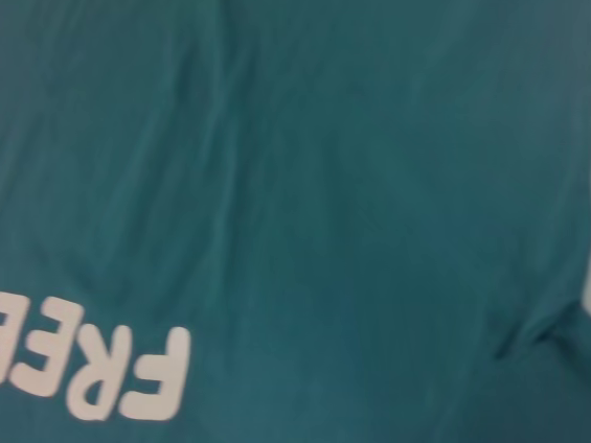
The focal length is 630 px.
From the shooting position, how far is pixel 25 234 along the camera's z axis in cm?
39.7

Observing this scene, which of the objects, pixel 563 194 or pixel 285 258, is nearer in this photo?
pixel 563 194

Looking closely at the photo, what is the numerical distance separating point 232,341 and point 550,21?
0.744ft

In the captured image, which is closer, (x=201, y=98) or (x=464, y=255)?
(x=464, y=255)

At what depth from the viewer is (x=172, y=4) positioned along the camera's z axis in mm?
431

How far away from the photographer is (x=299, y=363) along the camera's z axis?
0.298 m

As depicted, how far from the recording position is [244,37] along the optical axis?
15.60 inches

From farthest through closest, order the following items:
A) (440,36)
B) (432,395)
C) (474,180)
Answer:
(440,36) → (474,180) → (432,395)

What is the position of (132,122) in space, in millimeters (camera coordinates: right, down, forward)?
(-103, -63, 401)

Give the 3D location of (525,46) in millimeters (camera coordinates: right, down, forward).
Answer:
(116, -88, 322)

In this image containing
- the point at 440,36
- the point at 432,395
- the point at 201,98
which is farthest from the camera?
the point at 201,98

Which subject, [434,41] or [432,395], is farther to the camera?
[434,41]

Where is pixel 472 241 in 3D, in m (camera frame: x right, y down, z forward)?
(0.081, 0.009, 0.292)

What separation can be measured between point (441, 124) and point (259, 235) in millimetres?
109

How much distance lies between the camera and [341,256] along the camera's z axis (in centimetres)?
31.3

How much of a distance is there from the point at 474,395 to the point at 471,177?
0.338ft

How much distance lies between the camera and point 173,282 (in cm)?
34.3

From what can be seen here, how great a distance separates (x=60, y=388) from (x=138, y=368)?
49 mm

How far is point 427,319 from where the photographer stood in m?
0.284

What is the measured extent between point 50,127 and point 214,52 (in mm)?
124

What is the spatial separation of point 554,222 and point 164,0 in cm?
29.6

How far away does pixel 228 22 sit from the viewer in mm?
406

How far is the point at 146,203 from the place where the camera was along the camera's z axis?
0.372 metres
